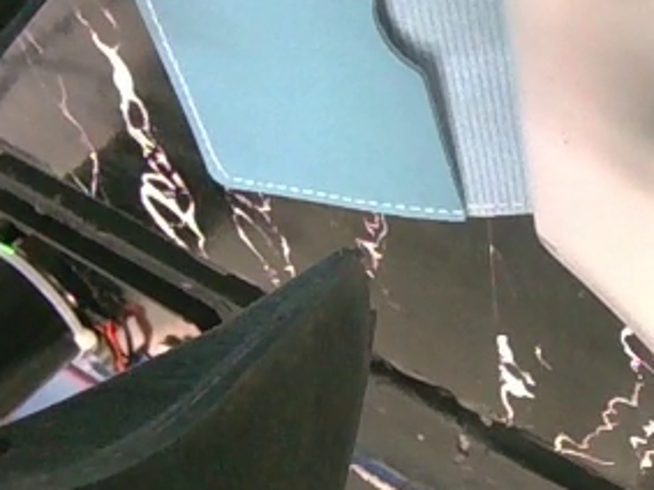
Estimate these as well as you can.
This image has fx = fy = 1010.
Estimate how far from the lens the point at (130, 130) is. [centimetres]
Looks like 32.6 centimetres.
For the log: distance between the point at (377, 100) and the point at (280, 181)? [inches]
1.5 inches or so.
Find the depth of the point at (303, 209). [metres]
The point at (303, 209) sits about 0.286 metres away.
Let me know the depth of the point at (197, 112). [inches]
Looks like 8.2 inches.
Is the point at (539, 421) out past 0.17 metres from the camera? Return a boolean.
True
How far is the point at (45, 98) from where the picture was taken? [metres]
I'd estimate 0.352 metres.
